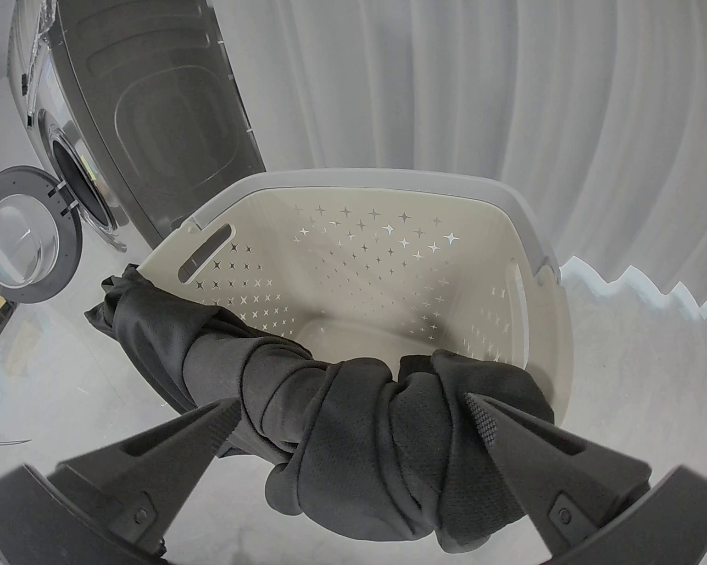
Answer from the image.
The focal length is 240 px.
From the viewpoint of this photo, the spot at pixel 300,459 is 0.09 m away.
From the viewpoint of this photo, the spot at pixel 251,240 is 0.36 m away.
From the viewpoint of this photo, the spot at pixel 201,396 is 0.15 m away.
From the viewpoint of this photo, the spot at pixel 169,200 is 0.41 m away.
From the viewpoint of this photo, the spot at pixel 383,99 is 0.46 m away.
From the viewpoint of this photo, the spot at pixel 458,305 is 0.35 m away.
